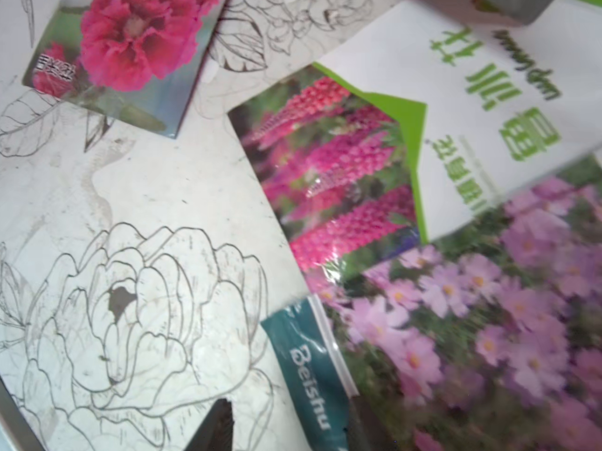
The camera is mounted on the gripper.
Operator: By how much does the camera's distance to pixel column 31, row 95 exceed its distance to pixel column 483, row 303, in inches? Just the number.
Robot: 3.0
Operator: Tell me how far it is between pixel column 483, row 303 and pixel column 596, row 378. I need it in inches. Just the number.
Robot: 1.4
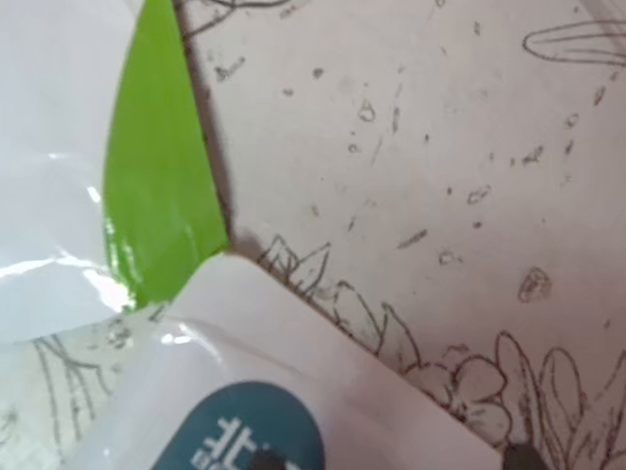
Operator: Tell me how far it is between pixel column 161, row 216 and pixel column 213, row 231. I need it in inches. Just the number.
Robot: 0.4
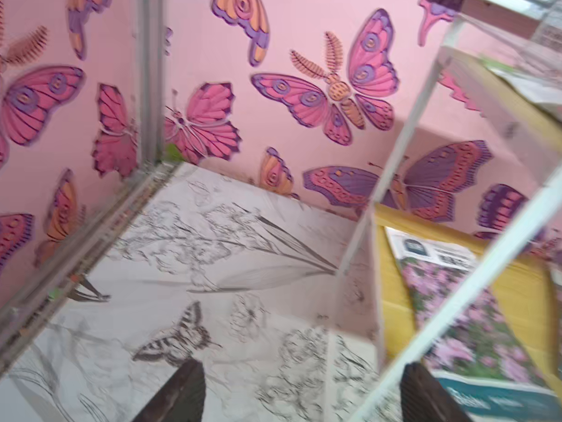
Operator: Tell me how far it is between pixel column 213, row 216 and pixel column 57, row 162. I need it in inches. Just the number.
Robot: 8.2
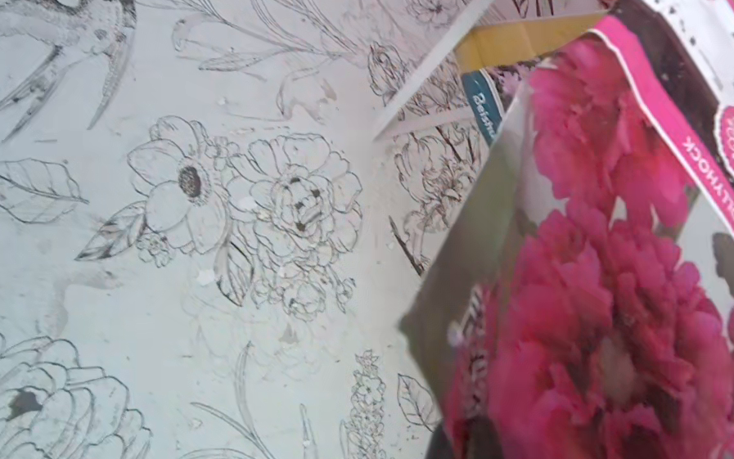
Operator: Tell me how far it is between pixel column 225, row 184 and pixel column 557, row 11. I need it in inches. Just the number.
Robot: 17.1
